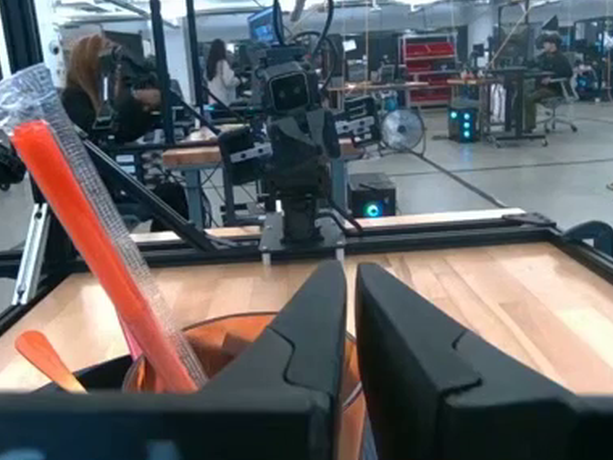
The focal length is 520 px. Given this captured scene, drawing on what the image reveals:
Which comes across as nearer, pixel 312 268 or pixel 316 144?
pixel 316 144

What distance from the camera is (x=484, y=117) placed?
512.9cm

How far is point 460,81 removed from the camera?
508.6 cm

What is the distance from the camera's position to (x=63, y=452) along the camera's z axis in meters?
0.035

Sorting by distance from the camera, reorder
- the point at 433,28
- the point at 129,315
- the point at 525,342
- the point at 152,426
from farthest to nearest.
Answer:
the point at 433,28
the point at 525,342
the point at 129,315
the point at 152,426

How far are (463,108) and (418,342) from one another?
542.6 cm

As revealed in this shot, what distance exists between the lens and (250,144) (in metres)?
0.692

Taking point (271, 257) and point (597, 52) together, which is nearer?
point (271, 257)

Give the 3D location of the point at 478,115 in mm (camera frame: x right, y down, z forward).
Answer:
(1709, -1144, 5130)

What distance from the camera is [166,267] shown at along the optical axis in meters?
0.814

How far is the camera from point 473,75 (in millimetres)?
5090

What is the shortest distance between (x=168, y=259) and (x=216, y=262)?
0.076 meters

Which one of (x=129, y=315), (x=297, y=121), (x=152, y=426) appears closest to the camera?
(x=152, y=426)

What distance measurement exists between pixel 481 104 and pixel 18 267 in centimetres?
502.2

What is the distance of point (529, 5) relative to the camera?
16.355ft

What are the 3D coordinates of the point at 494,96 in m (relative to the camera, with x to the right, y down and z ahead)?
(1.892, -1.353, 5.178)

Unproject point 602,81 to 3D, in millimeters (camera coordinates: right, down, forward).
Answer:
(2971, -1491, 5132)

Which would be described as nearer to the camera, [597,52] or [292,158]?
[292,158]

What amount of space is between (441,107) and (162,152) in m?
3.861

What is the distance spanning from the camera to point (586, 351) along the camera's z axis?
513 mm

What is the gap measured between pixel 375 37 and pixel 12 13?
15.415 ft

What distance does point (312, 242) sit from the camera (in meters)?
0.801

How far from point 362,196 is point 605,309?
2.183 m
